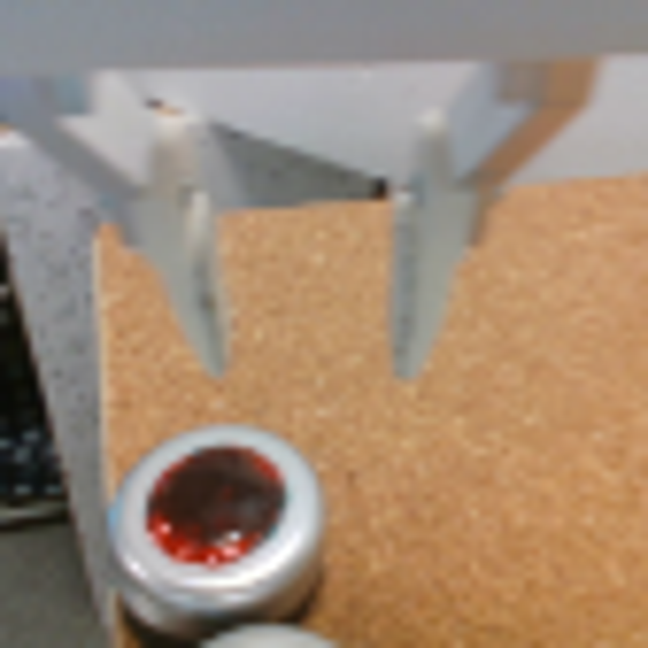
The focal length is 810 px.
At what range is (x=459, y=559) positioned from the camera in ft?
0.93

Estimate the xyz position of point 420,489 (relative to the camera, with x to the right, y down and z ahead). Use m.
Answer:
(0.033, 0.061, 0.303)

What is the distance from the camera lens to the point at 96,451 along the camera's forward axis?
129.7cm

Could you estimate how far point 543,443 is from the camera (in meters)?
0.32

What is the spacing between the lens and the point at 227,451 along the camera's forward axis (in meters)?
0.26

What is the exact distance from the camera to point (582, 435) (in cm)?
32.5

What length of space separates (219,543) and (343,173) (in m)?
0.96

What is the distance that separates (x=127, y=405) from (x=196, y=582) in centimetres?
11.4

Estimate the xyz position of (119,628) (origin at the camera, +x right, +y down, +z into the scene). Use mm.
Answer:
(-67, 96, 258)

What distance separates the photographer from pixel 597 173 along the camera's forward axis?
0.63m

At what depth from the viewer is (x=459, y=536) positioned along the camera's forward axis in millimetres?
289

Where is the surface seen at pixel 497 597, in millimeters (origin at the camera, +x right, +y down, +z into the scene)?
(55, 91, 272)

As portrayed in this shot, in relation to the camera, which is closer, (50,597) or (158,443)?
(158,443)

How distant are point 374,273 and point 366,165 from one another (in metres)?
0.54

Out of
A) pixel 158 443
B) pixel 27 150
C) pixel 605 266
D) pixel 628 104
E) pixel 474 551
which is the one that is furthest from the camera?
pixel 27 150

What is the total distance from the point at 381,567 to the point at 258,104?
749mm

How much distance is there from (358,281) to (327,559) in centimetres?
15.0

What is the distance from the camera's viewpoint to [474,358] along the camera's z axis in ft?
1.16

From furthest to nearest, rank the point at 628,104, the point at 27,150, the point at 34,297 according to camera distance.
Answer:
the point at 34,297, the point at 27,150, the point at 628,104

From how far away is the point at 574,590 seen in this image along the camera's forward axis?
0.28 meters

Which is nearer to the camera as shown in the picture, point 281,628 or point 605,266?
point 281,628

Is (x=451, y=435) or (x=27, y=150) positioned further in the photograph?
(x=27, y=150)

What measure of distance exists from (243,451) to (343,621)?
0.210 feet
